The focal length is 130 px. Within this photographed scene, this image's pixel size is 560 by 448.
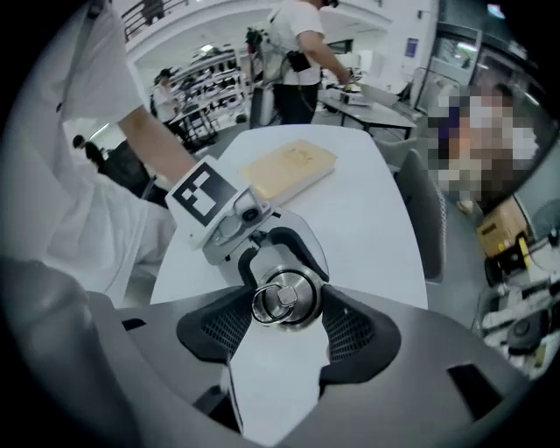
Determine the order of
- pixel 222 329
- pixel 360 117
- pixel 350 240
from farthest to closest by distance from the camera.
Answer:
pixel 360 117 → pixel 350 240 → pixel 222 329

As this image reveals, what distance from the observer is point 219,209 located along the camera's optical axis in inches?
4.94

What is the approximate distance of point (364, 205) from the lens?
0.906ft

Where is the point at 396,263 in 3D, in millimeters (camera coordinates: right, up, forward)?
(215, -80, 203)

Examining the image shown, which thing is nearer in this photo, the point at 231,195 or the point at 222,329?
the point at 222,329

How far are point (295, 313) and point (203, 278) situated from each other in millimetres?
229

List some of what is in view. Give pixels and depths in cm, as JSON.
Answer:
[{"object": "steel lid", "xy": [283, 297], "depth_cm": 9.1}]

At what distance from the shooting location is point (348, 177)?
32.3 centimetres

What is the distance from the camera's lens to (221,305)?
0.210ft

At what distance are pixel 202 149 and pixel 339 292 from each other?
2.943m

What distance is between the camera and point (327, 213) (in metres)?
0.277

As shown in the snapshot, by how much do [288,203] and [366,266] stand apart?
0.672 feet

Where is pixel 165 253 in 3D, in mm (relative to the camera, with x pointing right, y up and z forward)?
(-310, -82, 274)

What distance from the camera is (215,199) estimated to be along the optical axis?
4.91 inches

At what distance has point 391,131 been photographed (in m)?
0.835

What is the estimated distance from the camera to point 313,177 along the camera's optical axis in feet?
0.992

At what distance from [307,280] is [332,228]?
181 millimetres

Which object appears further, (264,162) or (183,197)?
(264,162)
